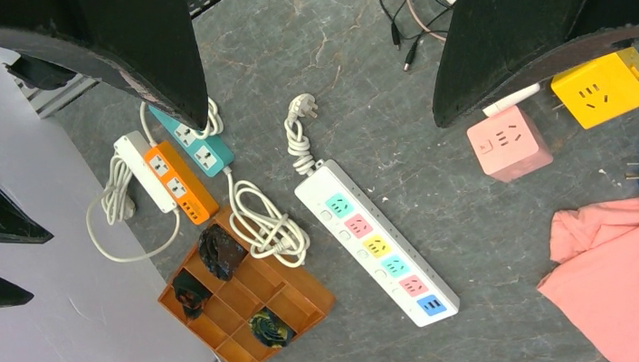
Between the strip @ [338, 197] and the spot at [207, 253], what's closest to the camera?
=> The strip @ [338, 197]
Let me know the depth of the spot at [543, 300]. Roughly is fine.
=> 554 millimeters
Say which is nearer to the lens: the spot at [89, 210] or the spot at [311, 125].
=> The spot at [311, 125]
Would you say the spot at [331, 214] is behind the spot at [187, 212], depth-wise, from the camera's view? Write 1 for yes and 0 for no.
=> 0
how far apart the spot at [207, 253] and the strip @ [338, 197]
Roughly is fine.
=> 276 millimeters
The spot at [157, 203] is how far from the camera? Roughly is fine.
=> 740 millimeters
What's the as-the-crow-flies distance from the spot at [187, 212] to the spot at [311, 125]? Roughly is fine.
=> 307 millimeters
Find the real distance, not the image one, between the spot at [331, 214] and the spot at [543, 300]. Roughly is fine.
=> 322 millimeters
